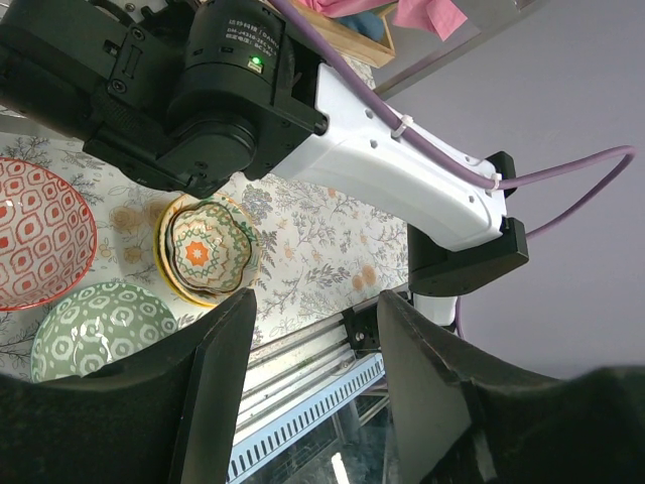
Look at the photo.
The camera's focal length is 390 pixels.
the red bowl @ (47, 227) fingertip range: 31 cm
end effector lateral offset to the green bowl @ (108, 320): 20 cm to the left
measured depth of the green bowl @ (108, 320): 36 cm
